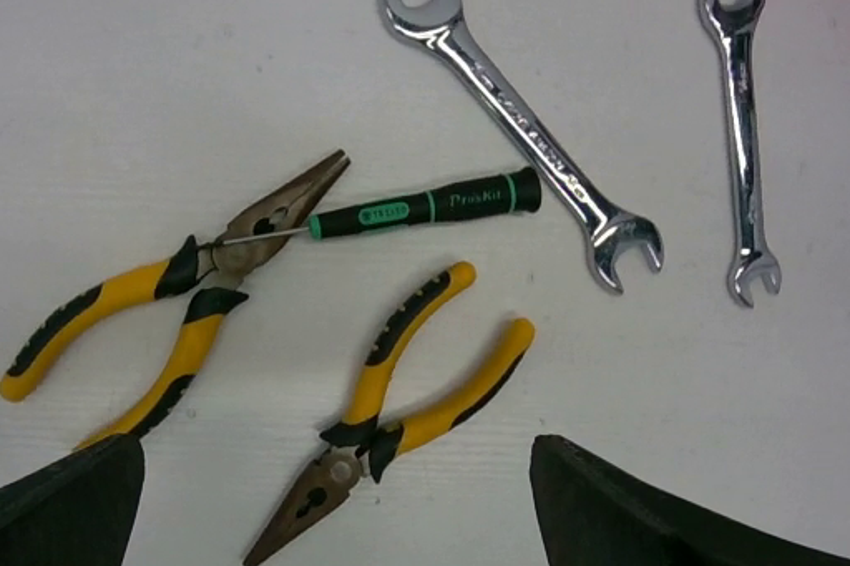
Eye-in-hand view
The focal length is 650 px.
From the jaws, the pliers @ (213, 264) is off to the left as seen in the photo.
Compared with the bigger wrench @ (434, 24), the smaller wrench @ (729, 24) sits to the right in the photo.
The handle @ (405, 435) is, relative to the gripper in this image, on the right.
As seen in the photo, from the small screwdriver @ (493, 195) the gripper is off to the left.
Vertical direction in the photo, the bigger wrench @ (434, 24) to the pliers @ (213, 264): down.
